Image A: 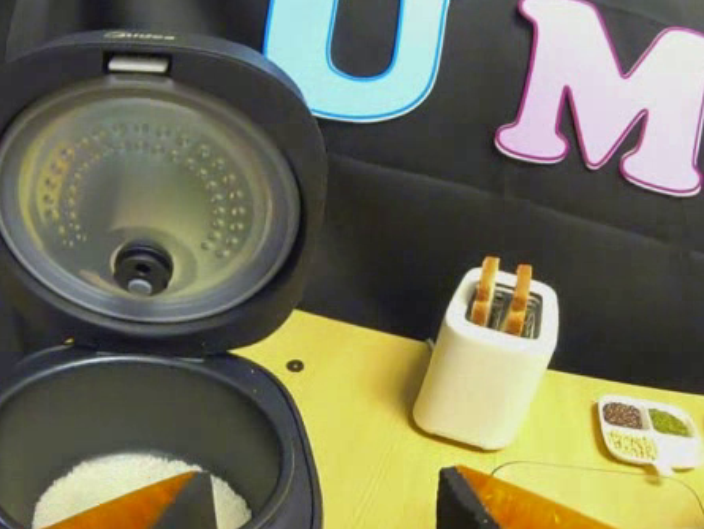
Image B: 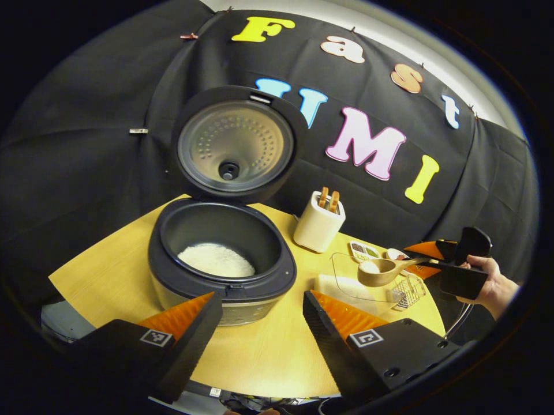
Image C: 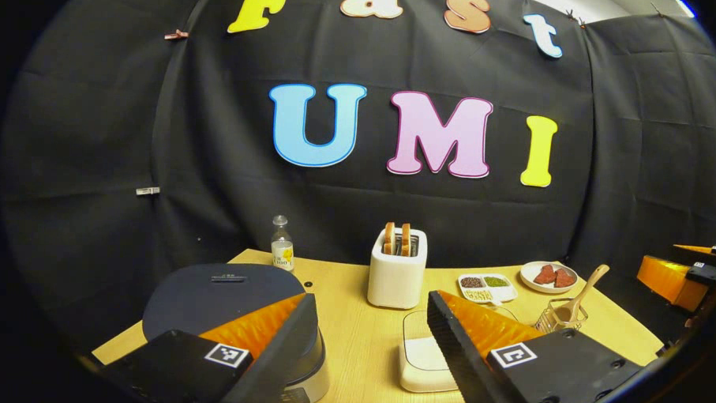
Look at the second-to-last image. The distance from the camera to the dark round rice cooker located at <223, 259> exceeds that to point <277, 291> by 0.13 meters.
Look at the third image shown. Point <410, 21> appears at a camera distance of 0.67 meters.
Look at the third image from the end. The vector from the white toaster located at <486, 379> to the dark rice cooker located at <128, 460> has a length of 0.34 meters.
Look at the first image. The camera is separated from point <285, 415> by 0.33 meters.
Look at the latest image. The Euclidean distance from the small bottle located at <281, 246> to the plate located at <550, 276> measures 0.80 meters.
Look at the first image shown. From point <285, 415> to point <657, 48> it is 0.77 meters.
